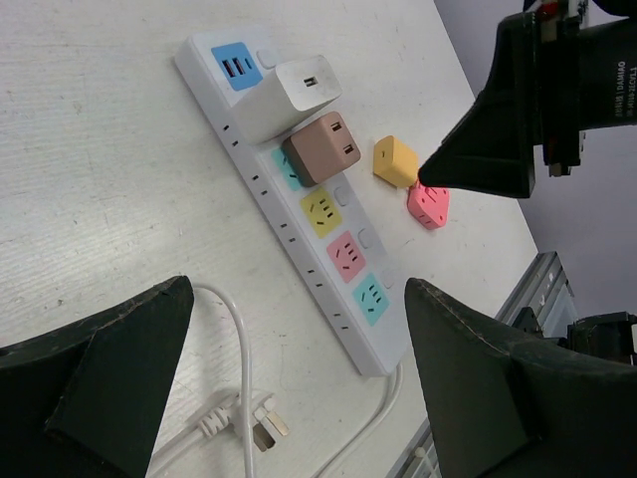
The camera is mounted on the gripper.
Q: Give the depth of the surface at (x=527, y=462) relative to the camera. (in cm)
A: The surface at (x=527, y=462) sits about 7.0 cm away.
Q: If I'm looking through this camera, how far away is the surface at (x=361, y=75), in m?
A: 0.448 m from the camera.
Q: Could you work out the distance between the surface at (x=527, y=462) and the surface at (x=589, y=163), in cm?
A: I'd say 71.4 cm.
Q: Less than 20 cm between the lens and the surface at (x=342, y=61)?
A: nope
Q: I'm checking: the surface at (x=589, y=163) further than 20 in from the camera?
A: yep
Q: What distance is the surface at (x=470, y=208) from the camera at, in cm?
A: 54.6 cm, roughly.
